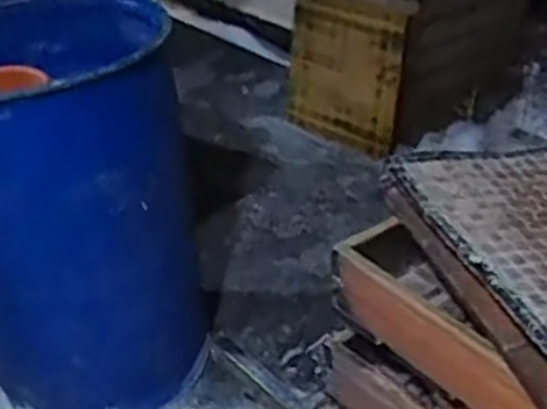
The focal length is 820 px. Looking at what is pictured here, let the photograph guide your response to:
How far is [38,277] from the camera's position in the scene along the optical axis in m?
1.642

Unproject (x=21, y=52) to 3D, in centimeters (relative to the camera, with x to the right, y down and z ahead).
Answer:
(-56.6, -34.1, 184.3)

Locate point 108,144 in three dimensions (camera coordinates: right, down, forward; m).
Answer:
(-0.302, -0.110, 1.501)

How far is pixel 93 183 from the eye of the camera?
1535 mm

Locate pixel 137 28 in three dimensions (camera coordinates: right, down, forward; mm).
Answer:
(-285, -370, 1733)

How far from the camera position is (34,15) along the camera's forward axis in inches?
70.76

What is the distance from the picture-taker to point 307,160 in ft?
9.042

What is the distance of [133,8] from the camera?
1.716m

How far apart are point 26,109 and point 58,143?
0.288 feet

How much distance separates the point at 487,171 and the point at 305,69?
1792mm

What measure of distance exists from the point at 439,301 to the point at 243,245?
141.1 cm

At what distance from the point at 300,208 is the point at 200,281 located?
1.559 ft

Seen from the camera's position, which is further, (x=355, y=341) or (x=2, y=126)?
(x=2, y=126)

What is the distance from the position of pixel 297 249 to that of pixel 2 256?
986 mm

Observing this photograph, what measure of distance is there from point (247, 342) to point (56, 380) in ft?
1.687

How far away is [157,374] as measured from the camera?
1.916 metres

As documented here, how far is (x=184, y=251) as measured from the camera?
1951mm

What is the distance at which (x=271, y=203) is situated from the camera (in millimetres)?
2519

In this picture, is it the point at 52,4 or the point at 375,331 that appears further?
the point at 52,4

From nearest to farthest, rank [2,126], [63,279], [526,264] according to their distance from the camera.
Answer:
[526,264]
[2,126]
[63,279]

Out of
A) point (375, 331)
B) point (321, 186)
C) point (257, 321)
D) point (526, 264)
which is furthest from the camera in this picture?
point (321, 186)

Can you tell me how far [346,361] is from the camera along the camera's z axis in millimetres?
1043

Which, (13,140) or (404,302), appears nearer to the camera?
(404,302)
